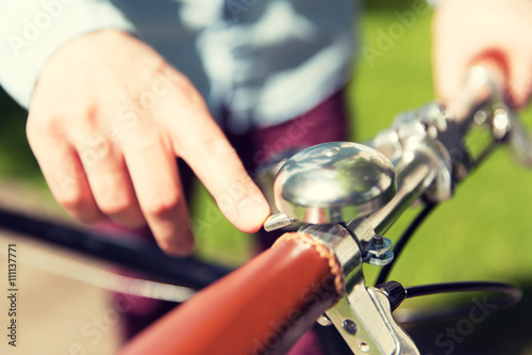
The bicycle bell appears at a camera distance of 15 in.
Lengthwise, the bicycle bell comes in at around 2 in.
